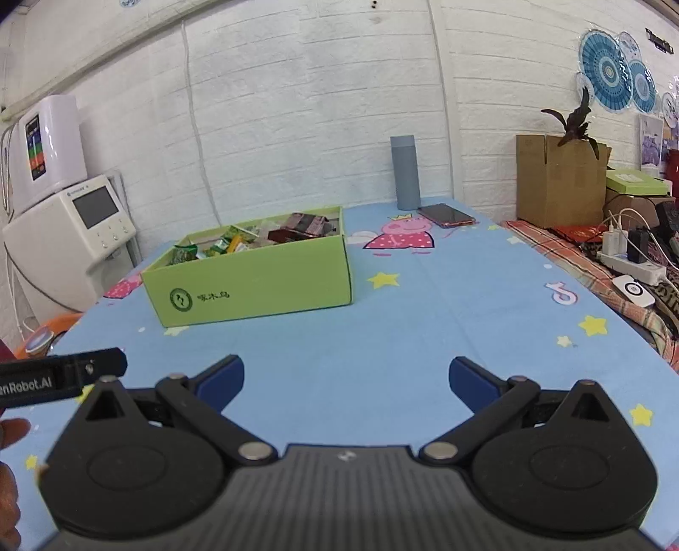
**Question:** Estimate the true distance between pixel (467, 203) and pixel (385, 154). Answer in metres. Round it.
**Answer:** 0.28 m

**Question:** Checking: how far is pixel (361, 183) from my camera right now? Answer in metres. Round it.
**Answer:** 0.83 m

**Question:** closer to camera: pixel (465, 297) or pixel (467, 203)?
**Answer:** Pixel (465, 297)

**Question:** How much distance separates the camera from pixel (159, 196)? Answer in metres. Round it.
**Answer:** 0.79 m

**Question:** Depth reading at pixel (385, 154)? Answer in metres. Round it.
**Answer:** 0.79 m

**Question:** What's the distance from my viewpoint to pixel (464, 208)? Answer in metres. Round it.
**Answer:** 0.71 m

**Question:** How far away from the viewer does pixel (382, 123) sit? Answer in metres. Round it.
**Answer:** 0.76 m

